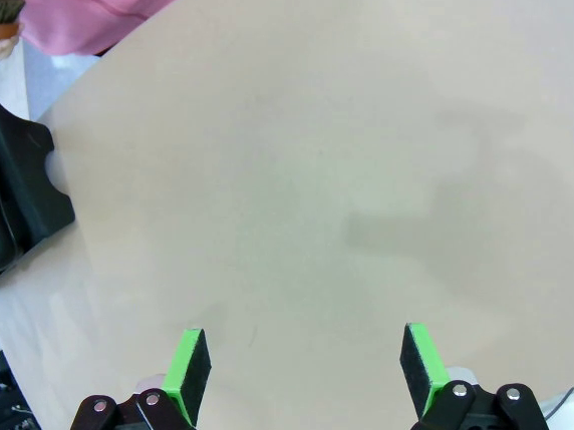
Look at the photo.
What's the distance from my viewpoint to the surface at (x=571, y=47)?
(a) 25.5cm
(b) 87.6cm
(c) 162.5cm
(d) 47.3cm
(a) 25.5cm
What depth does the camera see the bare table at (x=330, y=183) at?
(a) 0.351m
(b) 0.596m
(a) 0.351m
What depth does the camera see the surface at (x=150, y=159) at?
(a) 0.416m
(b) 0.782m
(a) 0.416m
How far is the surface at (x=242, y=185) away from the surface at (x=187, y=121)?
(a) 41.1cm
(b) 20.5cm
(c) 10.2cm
(c) 10.2cm
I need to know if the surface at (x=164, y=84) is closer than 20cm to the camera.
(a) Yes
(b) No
(b) No
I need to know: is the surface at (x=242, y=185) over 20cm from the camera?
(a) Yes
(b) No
(a) Yes
